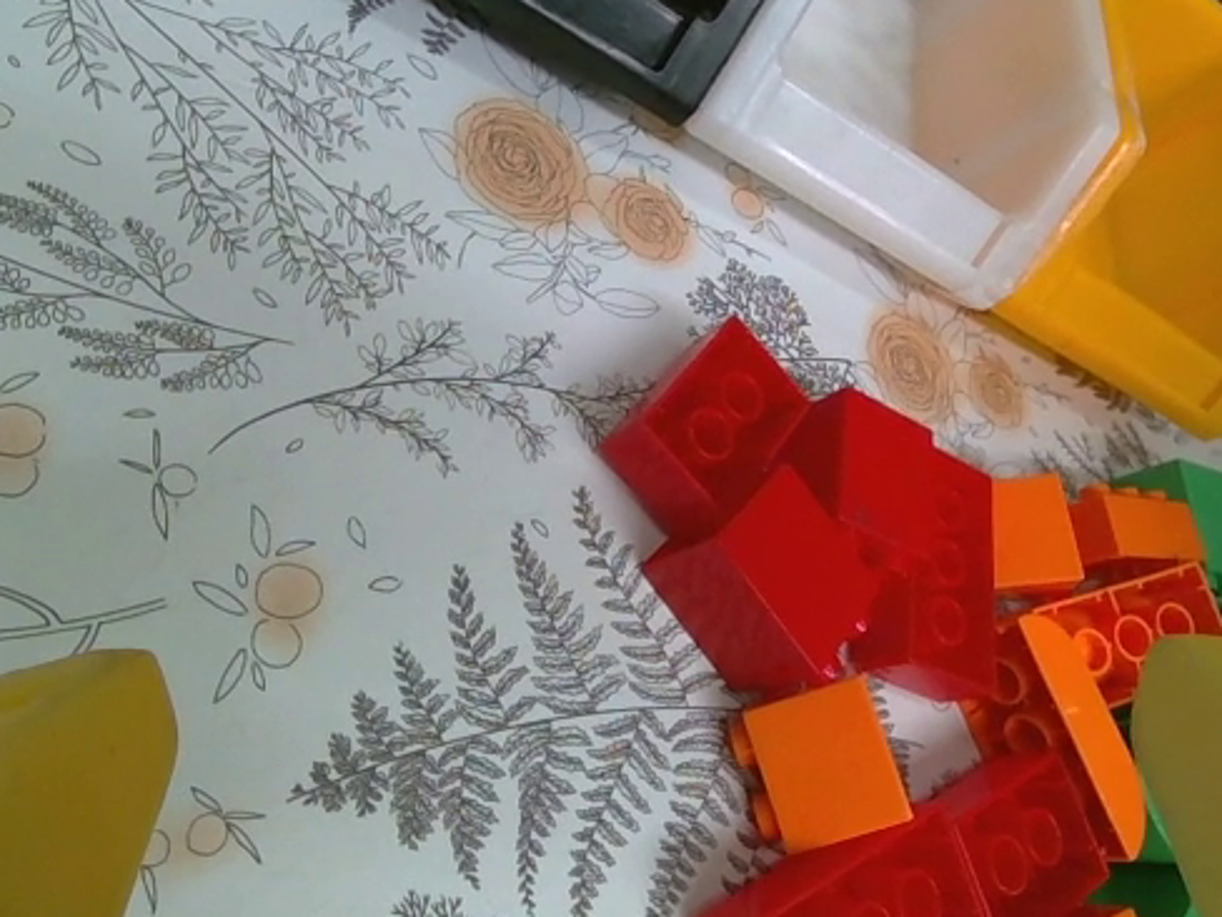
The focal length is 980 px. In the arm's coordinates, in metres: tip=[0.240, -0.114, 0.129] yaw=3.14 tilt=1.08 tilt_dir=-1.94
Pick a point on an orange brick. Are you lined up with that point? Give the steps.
Orange brick: at (817, 747)
Going straight down, the gripper lands at: (304, 780)
Offset right in the picture ≈ 0.107 m
Offset up in the picture ≈ 0.008 m
Picture right, in the arm's axes = (cos(yaw), sin(yaw)) = (cos(3.14), sin(3.14)) = (-1.000, 0.002)
Picture up, in the arm's axes = (-sin(yaw), cos(yaw)) = (-0.002, -1.000)
Move = offset right × picture right + offset up × picture up = 0.107 × (-1.000, 0.002) + 0.008 × (-0.002, -1.000) = (-0.107, -0.008) m
New position = tip + move = (0.240, -0.114) + (-0.107, -0.008) = (0.133, -0.122) m
Length of the move = √((-0.107)² + (-0.008)²) = 0.107 m
Lined up (within 0.02 m)? 0.107 ≥ 0.02, so no
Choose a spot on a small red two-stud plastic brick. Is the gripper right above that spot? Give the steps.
Small red two-stud plastic brick: at (702, 439)
Going straight down, the gripper lands at: (304, 780)
Offset right in the picture ≈ 0.079 m
Offset up in the picture ≈ 0.077 m
Picture right, in the arm's axes = (cos(yaw), sin(yaw)) = (cos(3.14), sin(3.14)) = (-1.000, 0.002)
Picture up, in the arm's axes = (-sin(yaw), cos(yaw)) = (-0.002, -1.000)
Move = offset right × picture right + offset up × picture up = 0.079 × (-1.000, 0.002) + 0.077 × (-0.002, -1.000) = (-0.079, -0.077) m
New position = tip + move = (0.240, -0.114) + (-0.079, -0.077) = (0.161, -0.191) m
Length of the move = √((-0.079)² + (-0.077)²) = 0.110 m
Lined up (within 0.02 m)? 0.110 ≥ 0.02, so no
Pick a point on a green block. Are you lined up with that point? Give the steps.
Green block: at (1195, 484)
Going straight down, the gripper lands at: (304, 780)
Offset right in the picture ≈ 0.276 m
Offset up in the picture ≈ 0.097 m
Picture right, in the arm's axes = (cos(yaw), sin(yaw)) = (cos(3.14), sin(3.14)) = (-1.000, 0.002)
Picture up, in the arm's axes = (-sin(yaw), cos(yaw)) = (-0.002, -1.000)
Move = offset right × picture right + offset up × picture up = 0.276 × (-1.000, 0.002) + 0.097 × (-0.002, -1.000) = (-0.276, -0.096) m
New position = tip + move = (0.240, -0.114) + (-0.276, -0.096) = (-0.036, -0.210) m
Length of the move = √((-0.276)² + (-0.096)²) = 0.292 m
Lined up (within 0.02 m)? 0.292 ≥ 0.02, so no
